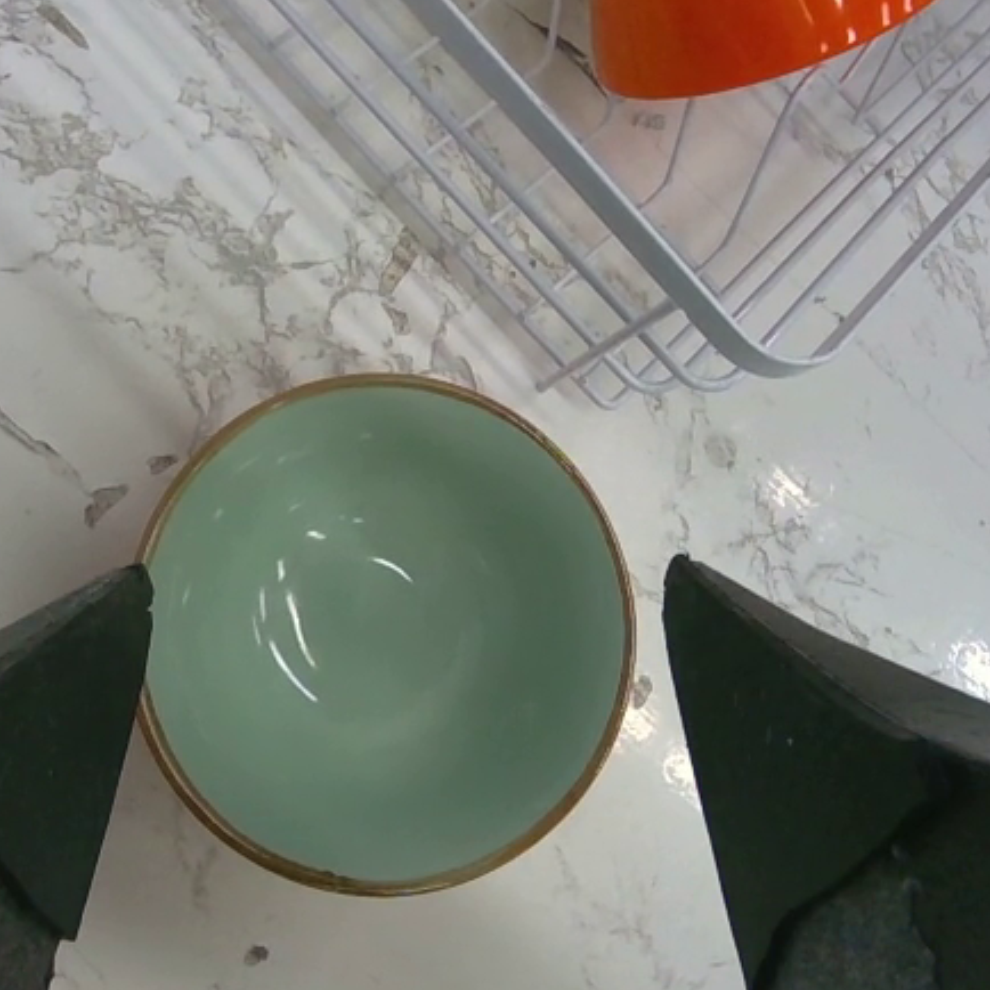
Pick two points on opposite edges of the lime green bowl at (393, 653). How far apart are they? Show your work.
True span ≈ 11.8 cm
Opposite edges: (387, 375), (387, 893)
Span in the image = 893 − 375 = 518 px
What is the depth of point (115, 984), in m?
0.244
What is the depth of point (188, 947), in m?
0.250
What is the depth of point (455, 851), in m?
0.202
